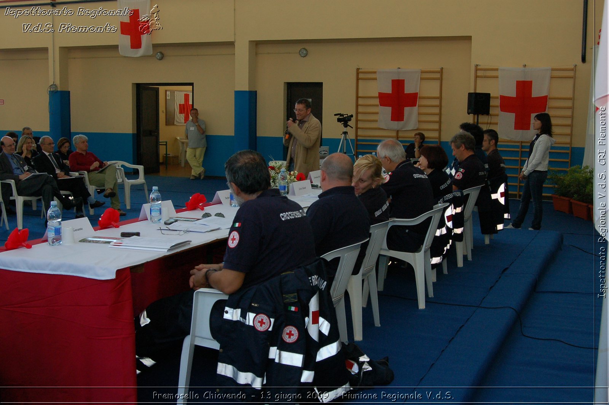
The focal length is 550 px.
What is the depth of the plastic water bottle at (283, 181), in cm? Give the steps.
Opposite edges: (282, 167), (283, 195)
Physical size ≈ 23.4 cm
Size in pixels = sqrt((283 - 282)^2 + (195 - 167)^2) = 28 px
Depth = focal length * physical size / size in pixels = 550 * 23.4 / 28 = 459.6 cm
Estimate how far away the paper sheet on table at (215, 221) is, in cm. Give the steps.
Opposite edges: (195, 221), (229, 228)
Physical size ≈ 20.2 cm
Size in pixels = sqrt((229 - 195)^2 + (228 - 221)^2) = 35 px
Depth = focal length * physical size / size in pixels = 550 * 20.2 / 35 = 317.4 cm
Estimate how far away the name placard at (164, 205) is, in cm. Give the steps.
Opposite edges: (139, 216), (176, 212)
Physical size ≈ 22.1 cm
Size in pixels = sqrt((176 - 139)^2 + (216 - 212)^2) = 37 px
Depth = focal length * physical size / size in pixels = 550 * 22.1 / 37 = 328.5 cm
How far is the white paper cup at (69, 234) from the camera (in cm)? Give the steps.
Opposite edges: (68, 226), (68, 244)
Physical size ≈ 8.3 cm
Size in pixels = 244 - 226 = 18 px
Depth = focal length * physical size / size in pixels = 550 * 8.3 / 18 = 253.6 cm
